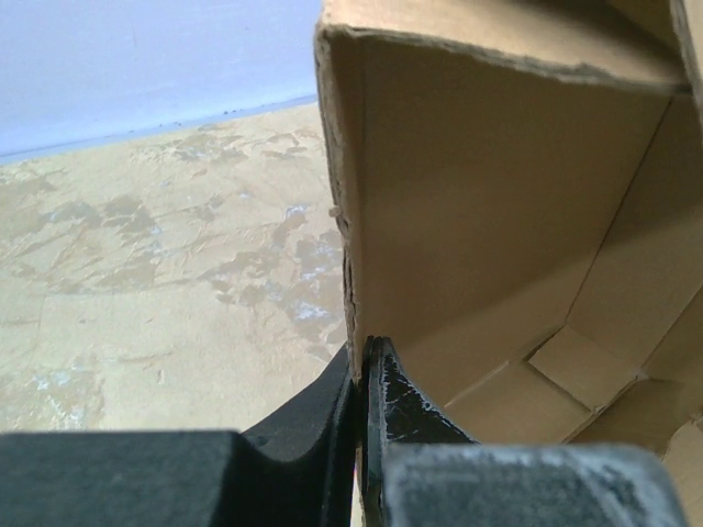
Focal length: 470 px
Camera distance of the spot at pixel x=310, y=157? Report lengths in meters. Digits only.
0.448
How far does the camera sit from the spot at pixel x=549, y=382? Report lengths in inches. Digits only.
11.8
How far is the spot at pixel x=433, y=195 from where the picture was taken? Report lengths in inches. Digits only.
6.0
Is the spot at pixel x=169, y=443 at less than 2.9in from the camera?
yep
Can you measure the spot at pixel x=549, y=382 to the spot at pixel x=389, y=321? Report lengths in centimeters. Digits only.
18.1
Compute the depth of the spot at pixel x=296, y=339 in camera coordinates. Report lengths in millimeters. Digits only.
331
